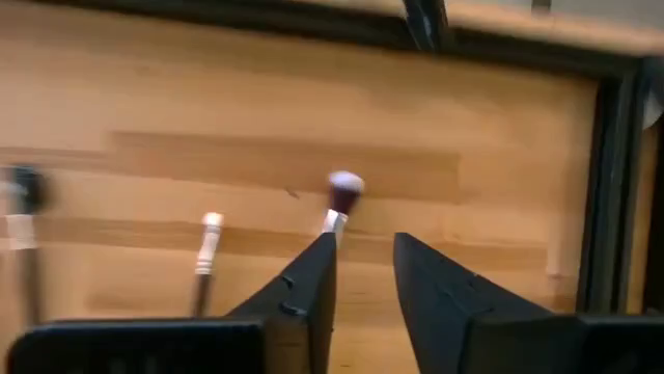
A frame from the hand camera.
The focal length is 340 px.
**Question:** I want to know how far the fluffy-tipped brush at [340, 197] is from the camera.
**Answer:** approximately 0.218 metres

**Question:** If I'm looking through this camera, how far away is the point at [24, 55]?
**Answer:** approximately 0.191 metres

**Question:** What's the 3D distance the fluffy-tipped brush at [340, 197] to the point at [178, 221]?
**Answer:** approximately 0.102 metres

**Question:** How far is the point at [250, 109] from where the picture was taken?
**Answer:** approximately 0.210 metres

**Question:** The point at [583, 351] is how far from the camera?
**Answer:** approximately 0.036 metres

**Question:** Depth estimate for the point at [45, 276], please.
**Answer:** approximately 0.196 metres

**Question:** Depth of the point at [178, 221] from the viewer?
**Answer:** approximately 0.206 metres

